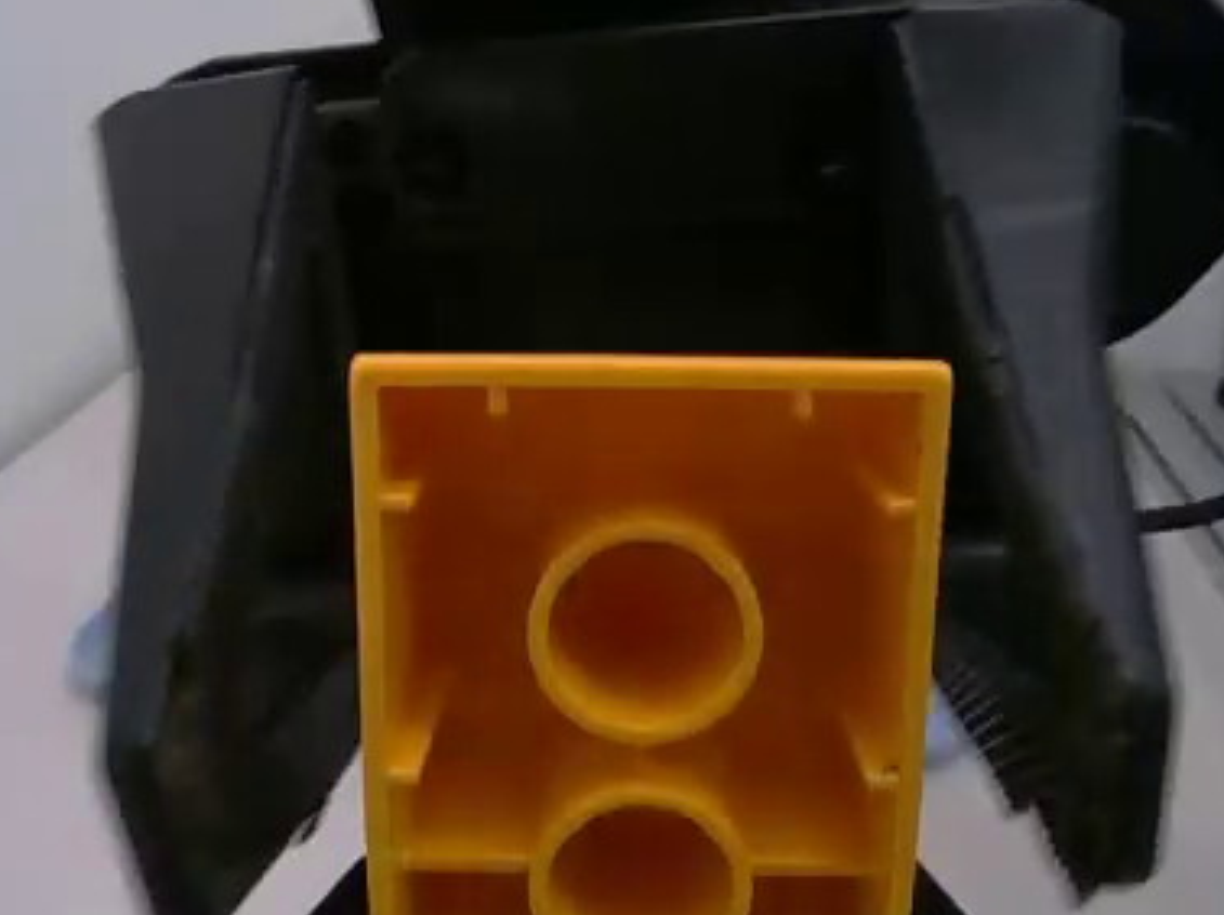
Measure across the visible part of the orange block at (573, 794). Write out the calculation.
True size ≈ 3.2 cm
Edge pixels: (368, 794), (917, 794)
Apparent size = 917 − 368 = 549 px
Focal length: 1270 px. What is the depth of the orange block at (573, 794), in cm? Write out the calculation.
Distance from the camera = focal length × true size ÷ apparent size = 1270 × 3.2 ÷ 549 = 7.4 cm
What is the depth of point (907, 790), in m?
0.075
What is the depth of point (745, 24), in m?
0.122
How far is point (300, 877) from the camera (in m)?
0.436
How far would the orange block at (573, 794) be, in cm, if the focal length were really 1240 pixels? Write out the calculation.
Distance from the camera = focal length × true size ÷ apparent size = 1240 × 3.2 ÷ 549 = 7.2 cm
